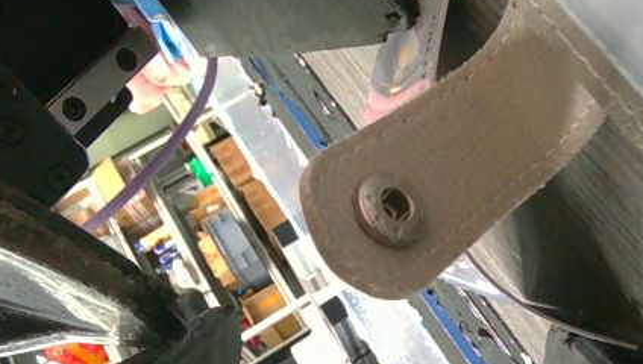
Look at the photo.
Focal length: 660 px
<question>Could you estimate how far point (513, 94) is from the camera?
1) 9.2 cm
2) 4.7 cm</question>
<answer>1</answer>
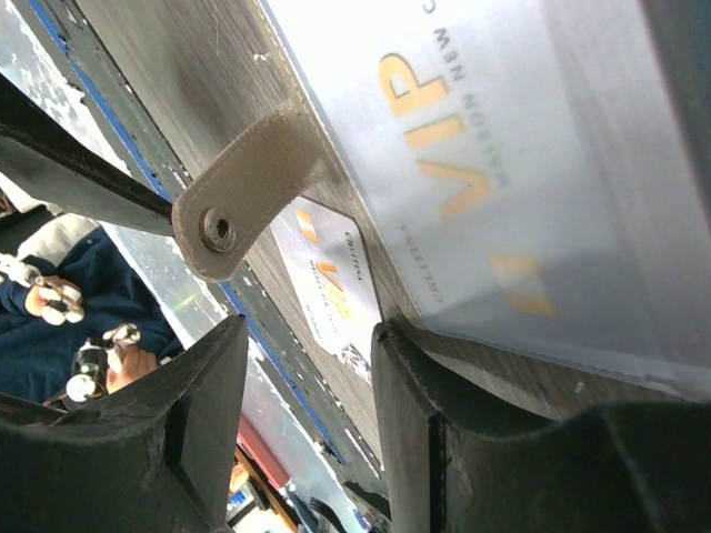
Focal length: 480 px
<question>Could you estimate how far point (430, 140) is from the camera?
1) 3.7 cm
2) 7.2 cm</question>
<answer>2</answer>
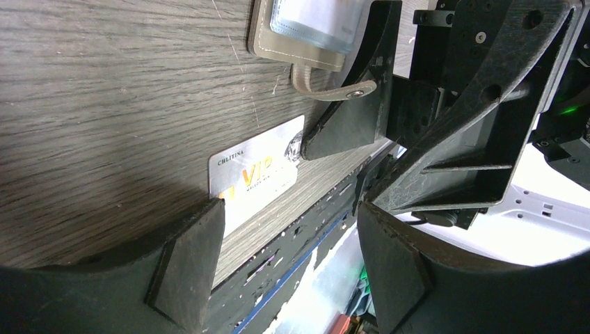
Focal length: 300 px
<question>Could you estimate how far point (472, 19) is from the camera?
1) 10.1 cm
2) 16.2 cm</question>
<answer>2</answer>
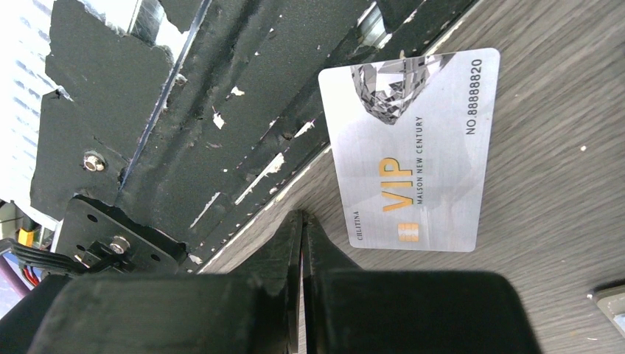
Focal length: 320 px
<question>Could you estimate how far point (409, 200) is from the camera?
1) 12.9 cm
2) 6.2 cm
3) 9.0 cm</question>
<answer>1</answer>
